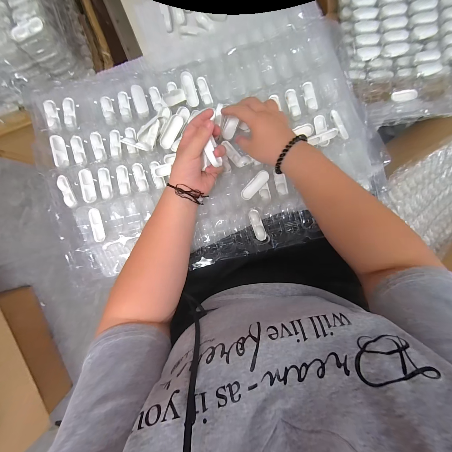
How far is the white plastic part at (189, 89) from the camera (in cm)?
39.3
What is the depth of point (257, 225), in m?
0.376
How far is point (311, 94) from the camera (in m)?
0.381
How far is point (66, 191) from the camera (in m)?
0.351
